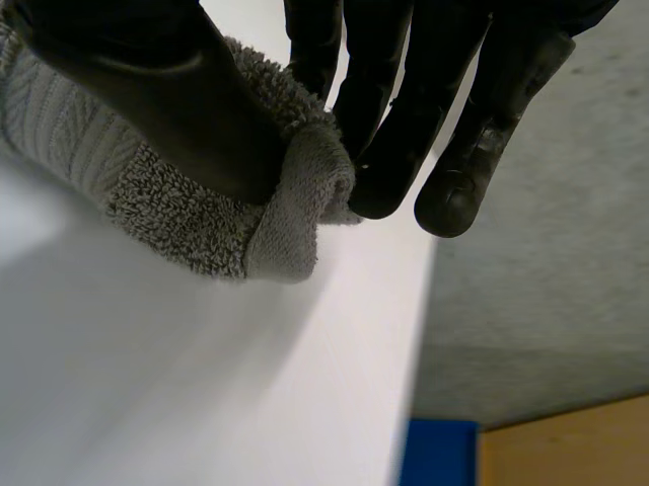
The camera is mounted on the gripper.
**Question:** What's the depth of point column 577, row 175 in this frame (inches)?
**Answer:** 22.7 in.

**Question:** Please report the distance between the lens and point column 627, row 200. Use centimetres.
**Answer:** 57.1 cm.

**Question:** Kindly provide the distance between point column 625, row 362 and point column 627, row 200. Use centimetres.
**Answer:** 32.1 cm.

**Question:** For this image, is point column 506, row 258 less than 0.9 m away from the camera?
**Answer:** Yes.

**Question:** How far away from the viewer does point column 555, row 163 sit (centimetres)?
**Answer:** 57.7 cm.

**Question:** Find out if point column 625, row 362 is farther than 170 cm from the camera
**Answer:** No.

